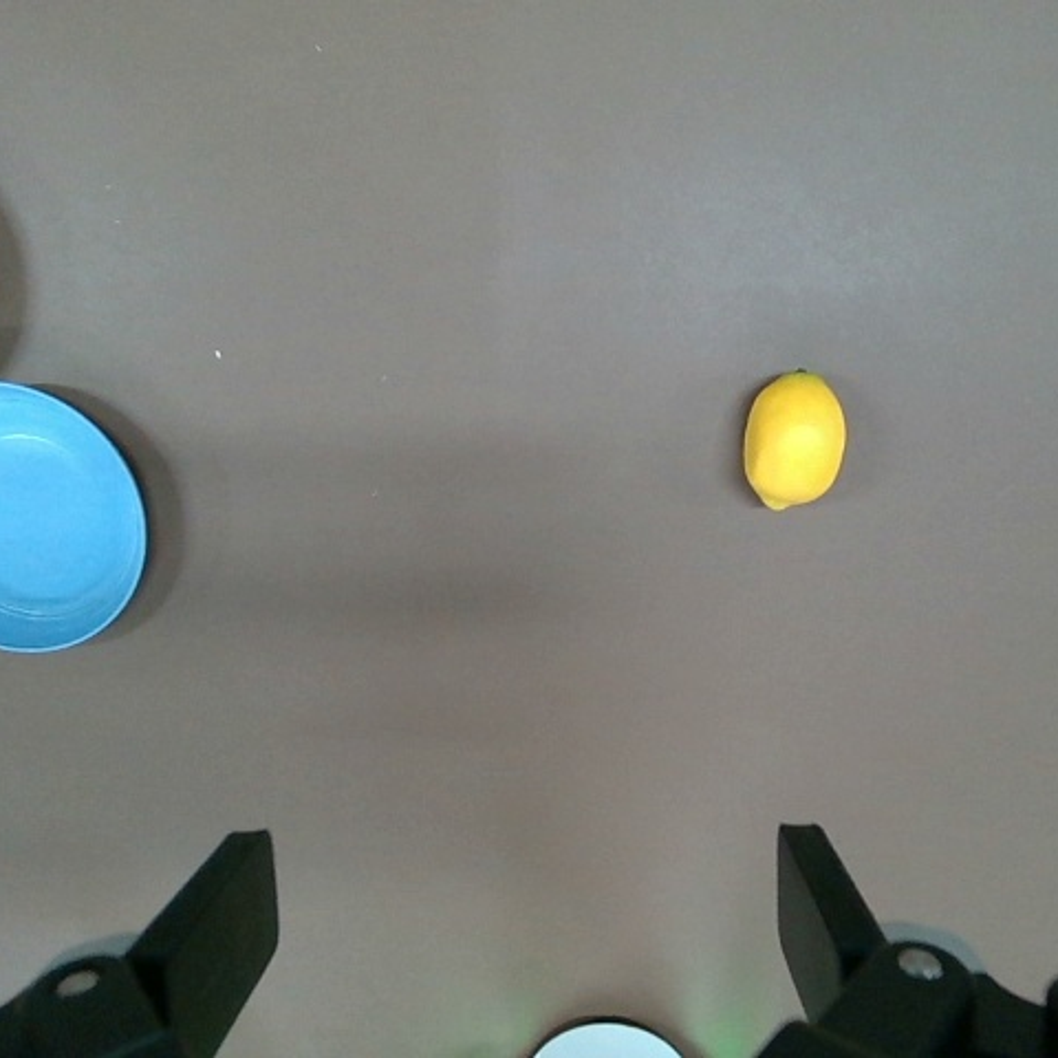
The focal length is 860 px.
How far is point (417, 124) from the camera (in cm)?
55.2
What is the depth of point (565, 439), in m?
0.598
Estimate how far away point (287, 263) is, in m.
0.577
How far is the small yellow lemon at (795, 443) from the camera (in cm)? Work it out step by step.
Real size ≈ 8.2 cm
Opposite edges: (795, 373), (795, 503)
Size in the image = 503 - 373 = 130 px
Depth = focal length * real size / size in the image = 860 * 8.2 / 130 = 54.2 cm
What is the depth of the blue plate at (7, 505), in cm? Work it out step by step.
Real size ≈ 19.6 cm
Opposite edges: (8, 384), (8, 649)
Size in the image = 649 - 384 = 265 px
Depth = focal length * real size / size in the image = 860 * 19.6 / 265 = 63.6 cm
